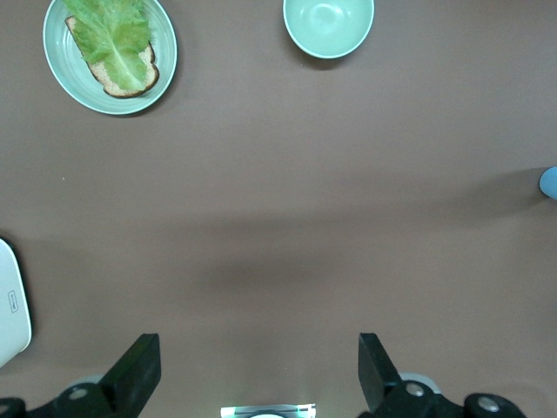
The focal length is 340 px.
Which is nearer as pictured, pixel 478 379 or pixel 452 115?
pixel 452 115

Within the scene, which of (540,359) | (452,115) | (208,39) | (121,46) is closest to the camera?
(121,46)

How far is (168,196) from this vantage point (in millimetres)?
590

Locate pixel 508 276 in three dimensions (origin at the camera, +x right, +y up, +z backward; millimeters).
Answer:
(446, -125, -656)

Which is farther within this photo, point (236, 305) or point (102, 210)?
point (236, 305)

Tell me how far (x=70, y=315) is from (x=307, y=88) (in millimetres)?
601

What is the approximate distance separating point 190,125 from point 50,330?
0.471 m

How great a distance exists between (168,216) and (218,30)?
12.60 inches

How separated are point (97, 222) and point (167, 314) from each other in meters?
0.212

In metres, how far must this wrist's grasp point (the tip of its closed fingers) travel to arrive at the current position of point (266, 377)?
0.582

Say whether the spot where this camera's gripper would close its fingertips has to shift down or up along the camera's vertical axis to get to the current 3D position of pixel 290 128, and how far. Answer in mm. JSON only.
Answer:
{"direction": "up", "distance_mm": 206}

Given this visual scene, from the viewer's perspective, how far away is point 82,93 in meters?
0.532

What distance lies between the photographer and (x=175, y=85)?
551 millimetres

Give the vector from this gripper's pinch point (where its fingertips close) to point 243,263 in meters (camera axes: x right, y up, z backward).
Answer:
(-0.060, -0.031, -0.459)

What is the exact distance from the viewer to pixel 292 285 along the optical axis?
0.638m

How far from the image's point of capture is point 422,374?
69.5cm

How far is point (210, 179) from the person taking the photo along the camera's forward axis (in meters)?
0.588

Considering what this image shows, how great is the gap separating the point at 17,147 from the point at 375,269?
661mm

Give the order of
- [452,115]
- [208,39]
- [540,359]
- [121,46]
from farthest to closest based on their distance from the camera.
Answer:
[540,359] > [452,115] > [208,39] > [121,46]

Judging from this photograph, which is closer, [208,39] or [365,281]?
[208,39]

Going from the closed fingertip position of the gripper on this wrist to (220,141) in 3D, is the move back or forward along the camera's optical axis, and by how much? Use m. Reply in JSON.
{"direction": "forward", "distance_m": 0.410}

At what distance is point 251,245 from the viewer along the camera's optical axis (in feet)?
2.023

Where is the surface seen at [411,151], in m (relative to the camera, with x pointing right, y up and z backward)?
(0.229, 0.109, -0.594)

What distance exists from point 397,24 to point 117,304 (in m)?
0.697

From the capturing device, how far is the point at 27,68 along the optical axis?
0.535 metres

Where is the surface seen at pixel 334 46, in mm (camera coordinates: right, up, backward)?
(85, 264, -532)

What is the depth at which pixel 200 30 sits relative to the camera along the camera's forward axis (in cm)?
53.6
